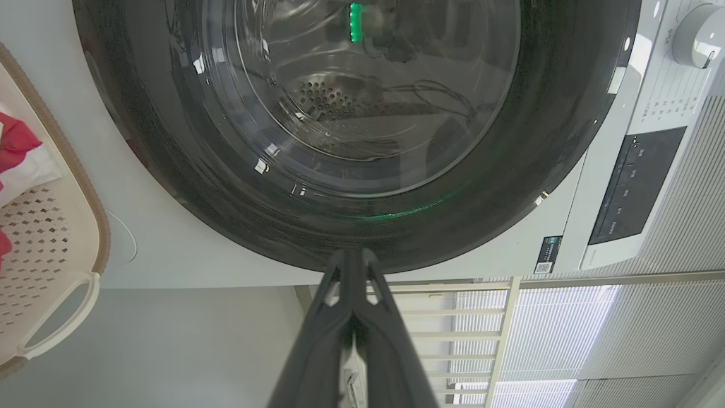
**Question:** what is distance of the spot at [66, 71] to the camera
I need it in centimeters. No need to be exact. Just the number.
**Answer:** 37

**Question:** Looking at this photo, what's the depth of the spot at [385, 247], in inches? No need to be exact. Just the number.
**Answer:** 17

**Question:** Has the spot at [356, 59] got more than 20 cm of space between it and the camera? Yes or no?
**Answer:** Yes.

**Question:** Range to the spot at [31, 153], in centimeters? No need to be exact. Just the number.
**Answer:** 35

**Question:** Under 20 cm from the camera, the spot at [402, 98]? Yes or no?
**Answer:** No.

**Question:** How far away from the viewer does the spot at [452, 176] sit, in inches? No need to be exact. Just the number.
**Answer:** 16

